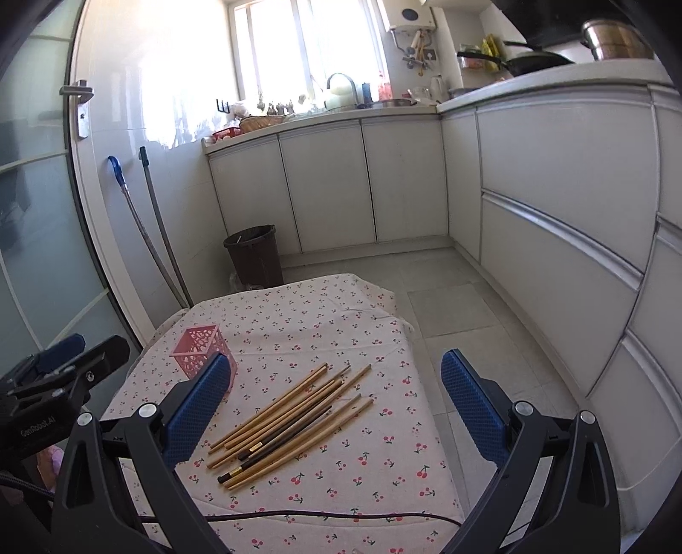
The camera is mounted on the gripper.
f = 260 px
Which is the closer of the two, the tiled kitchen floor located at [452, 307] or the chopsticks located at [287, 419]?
the chopsticks
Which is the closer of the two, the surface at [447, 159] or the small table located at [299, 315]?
the small table located at [299, 315]
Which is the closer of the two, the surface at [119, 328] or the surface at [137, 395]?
the surface at [137, 395]
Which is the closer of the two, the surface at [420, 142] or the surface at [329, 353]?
the surface at [329, 353]
